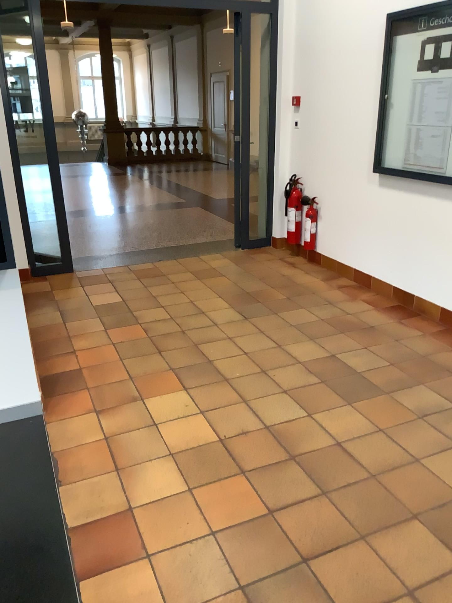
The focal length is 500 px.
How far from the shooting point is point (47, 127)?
4312 mm

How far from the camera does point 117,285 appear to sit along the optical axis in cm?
438

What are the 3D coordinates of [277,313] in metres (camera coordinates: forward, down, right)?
(3.84, 0.14, 0.40)

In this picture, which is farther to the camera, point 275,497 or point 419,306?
point 419,306

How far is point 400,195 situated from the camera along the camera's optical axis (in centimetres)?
382

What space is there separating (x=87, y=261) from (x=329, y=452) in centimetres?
339

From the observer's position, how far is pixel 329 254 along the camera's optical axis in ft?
15.8

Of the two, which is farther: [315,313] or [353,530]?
[315,313]

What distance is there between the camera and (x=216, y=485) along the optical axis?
6.93ft

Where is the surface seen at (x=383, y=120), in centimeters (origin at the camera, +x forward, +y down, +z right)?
(386, -135, 122)

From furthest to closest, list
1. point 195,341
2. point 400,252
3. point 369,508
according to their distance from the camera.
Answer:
1. point 400,252
2. point 195,341
3. point 369,508

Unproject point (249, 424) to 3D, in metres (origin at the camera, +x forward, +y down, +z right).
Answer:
(2.53, 0.65, 0.12)

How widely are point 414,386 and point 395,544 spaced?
47.0 inches

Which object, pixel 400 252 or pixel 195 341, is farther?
pixel 400 252

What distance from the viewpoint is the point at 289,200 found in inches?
194

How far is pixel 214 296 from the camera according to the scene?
414cm

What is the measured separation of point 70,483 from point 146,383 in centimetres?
84

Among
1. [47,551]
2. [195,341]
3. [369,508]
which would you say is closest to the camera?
[47,551]

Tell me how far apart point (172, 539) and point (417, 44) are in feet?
11.3

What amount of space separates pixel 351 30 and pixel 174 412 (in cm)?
337

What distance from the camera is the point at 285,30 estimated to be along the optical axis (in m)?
4.95

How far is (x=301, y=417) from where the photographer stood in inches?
101

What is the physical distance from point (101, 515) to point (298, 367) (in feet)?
4.96
